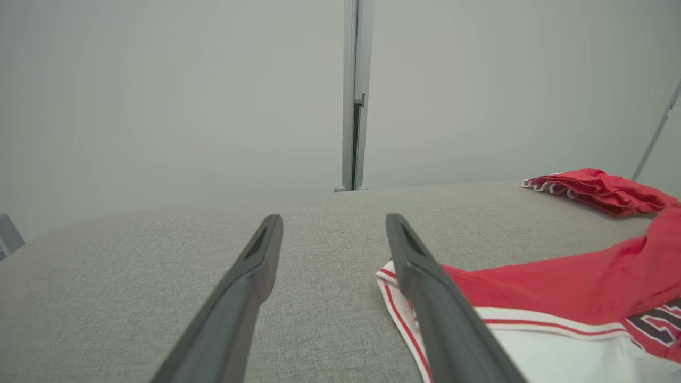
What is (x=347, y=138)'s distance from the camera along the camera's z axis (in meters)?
0.72

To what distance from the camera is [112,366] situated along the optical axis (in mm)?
182

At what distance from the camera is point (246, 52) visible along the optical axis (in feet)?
1.94

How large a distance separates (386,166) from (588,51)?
0.63 metres

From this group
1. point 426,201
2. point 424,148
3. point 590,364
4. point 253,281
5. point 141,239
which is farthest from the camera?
point 424,148

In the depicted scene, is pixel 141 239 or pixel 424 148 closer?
pixel 141 239

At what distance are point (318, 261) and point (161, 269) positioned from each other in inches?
6.55

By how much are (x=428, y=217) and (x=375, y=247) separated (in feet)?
0.36

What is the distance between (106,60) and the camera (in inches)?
21.74

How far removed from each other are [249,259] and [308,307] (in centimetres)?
16.6

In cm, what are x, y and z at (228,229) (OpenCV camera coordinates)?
(-14.8, 3.4, 34.5)

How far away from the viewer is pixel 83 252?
0.31 metres

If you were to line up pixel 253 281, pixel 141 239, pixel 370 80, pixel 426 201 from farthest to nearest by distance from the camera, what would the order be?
pixel 370 80, pixel 426 201, pixel 141 239, pixel 253 281

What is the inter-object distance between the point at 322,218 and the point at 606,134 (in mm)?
1008

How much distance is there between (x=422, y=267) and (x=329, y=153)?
0.68 m

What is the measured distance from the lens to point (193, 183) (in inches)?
28.09

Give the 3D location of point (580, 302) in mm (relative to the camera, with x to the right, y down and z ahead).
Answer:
(219, 90, 229)

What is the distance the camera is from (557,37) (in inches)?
25.48

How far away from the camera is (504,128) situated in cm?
75.3

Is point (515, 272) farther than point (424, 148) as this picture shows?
No

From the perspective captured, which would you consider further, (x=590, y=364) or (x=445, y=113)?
(x=445, y=113)

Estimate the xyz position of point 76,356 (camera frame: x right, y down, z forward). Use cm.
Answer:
(-20.3, 11.7, 18.8)

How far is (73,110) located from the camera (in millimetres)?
585
